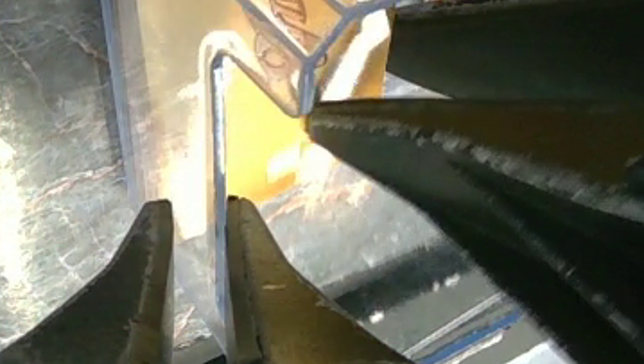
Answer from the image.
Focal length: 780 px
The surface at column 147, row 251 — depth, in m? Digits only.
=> 0.111
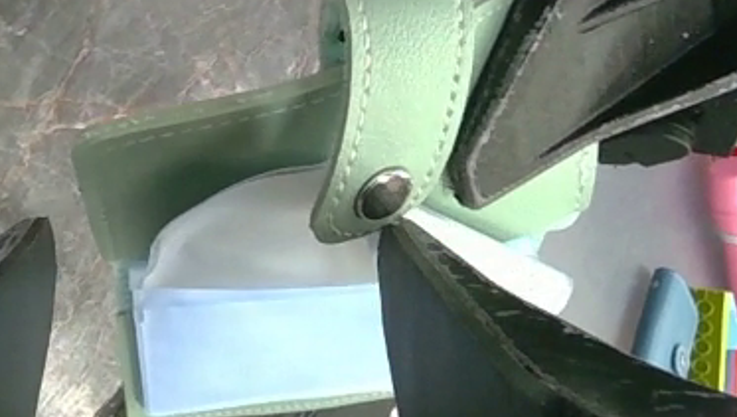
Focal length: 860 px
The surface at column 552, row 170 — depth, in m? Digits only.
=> 0.173
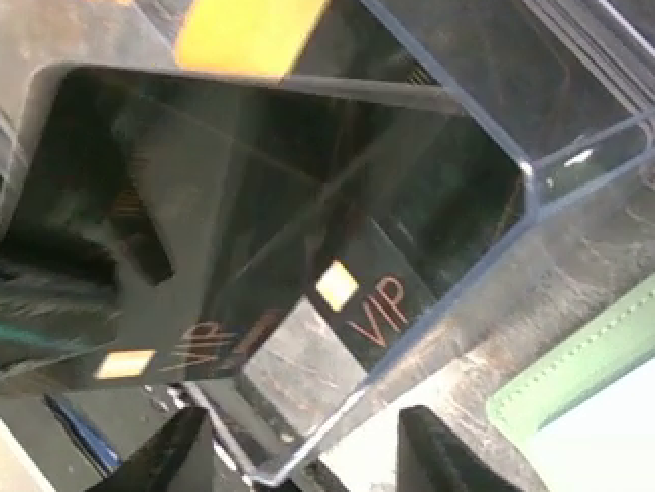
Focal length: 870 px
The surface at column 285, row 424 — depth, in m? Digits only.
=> 0.267
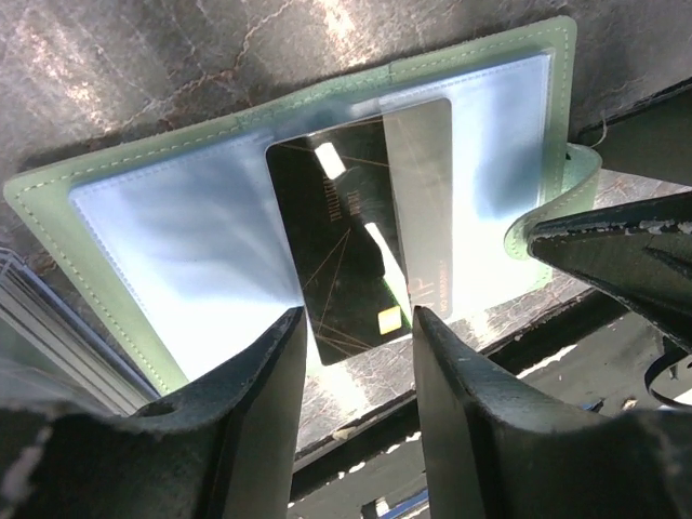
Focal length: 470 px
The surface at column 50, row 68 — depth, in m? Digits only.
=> 0.110
